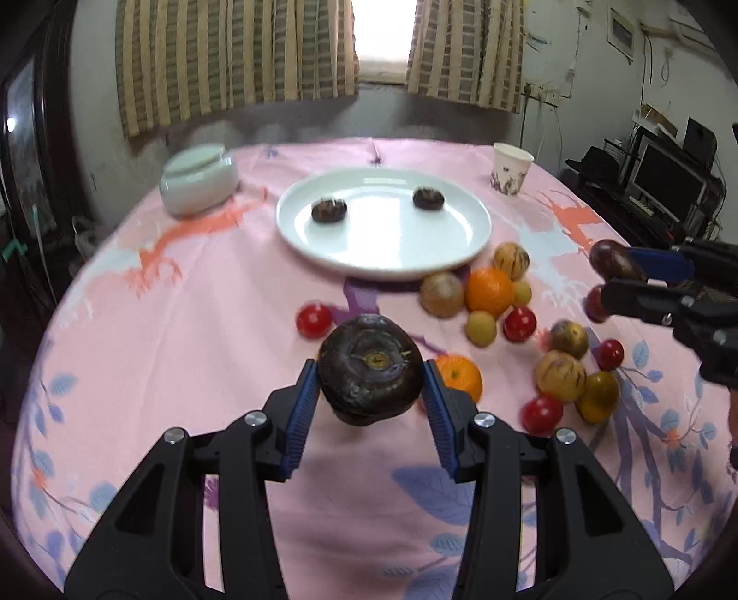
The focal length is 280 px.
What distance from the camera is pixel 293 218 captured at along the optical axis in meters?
0.32

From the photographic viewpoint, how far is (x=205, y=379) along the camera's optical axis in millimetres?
188

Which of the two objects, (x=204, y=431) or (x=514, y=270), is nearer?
(x=204, y=431)

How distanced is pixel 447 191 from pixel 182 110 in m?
0.97

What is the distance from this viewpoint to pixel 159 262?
0.930ft

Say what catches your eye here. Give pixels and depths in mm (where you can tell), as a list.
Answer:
- dark water chestnut [371, 369]
- lidded white bowl [199, 179]: 336 mm
- paper cup [511, 169]: 381 mm
- round table [185, 351]: 203 mm
- white plate [383, 252]: 300 mm

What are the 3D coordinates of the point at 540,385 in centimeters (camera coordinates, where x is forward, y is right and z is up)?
(17.8, 13.0, -7.0)

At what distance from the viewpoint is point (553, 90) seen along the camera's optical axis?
834 mm

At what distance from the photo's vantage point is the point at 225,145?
0.88 metres

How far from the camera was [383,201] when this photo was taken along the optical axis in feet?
1.24

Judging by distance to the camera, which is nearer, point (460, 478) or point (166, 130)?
point (460, 478)

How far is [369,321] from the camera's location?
123 millimetres

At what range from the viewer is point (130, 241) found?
0.31 m

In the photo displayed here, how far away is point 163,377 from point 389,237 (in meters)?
0.27

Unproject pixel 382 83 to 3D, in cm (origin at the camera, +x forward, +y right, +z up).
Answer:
(83.0, 5.1, 76.1)

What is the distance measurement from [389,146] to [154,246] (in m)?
0.49

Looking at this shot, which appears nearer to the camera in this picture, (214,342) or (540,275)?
(214,342)

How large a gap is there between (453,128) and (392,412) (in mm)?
1179
